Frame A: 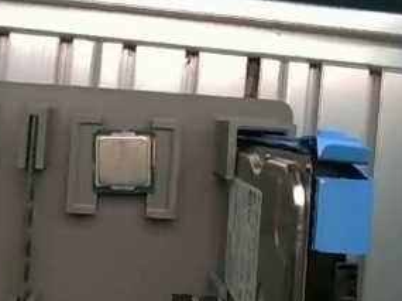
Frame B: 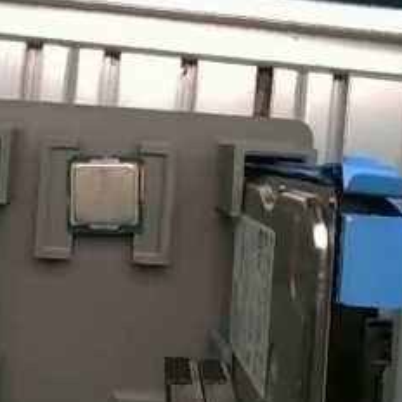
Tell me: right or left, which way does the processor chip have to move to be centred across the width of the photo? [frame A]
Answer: Right
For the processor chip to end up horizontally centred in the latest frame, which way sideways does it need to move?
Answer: Right
